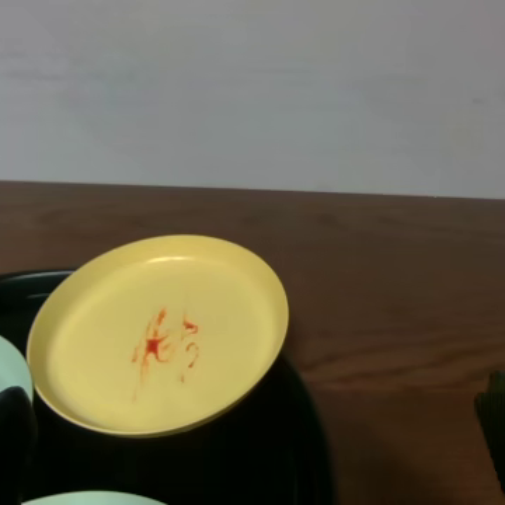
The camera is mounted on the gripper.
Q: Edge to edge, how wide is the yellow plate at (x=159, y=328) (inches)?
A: 6.8 in.
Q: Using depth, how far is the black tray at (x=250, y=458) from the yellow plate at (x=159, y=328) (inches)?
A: 4.5 in.
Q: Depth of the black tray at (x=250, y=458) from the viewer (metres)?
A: 0.262 m.
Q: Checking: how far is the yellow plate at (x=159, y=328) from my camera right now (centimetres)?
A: 33.1 cm.
